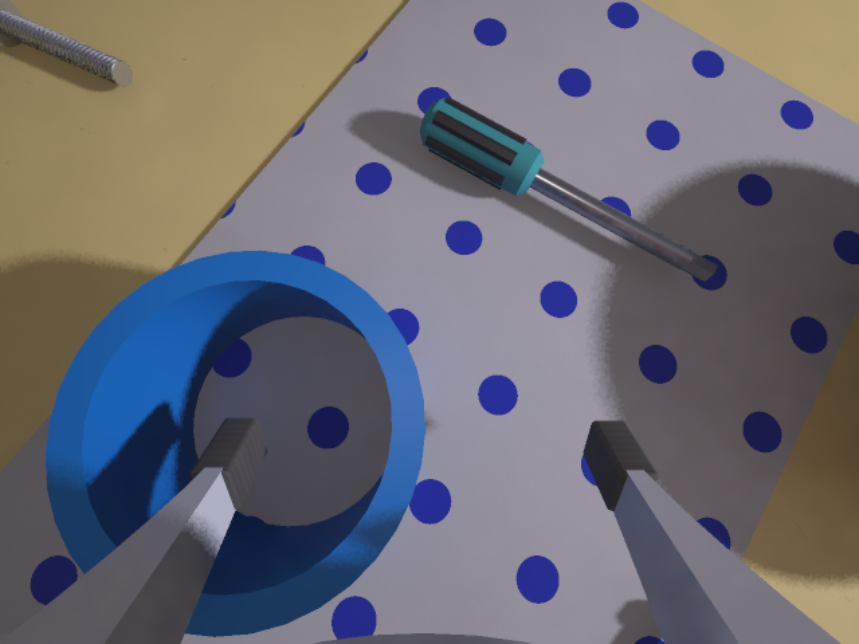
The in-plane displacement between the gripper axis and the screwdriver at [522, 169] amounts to 4 cm right and 6 cm up.
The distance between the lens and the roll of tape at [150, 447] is 12 cm.
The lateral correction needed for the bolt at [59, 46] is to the left.
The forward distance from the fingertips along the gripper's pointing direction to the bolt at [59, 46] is 11 cm.
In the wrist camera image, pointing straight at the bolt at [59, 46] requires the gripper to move up.
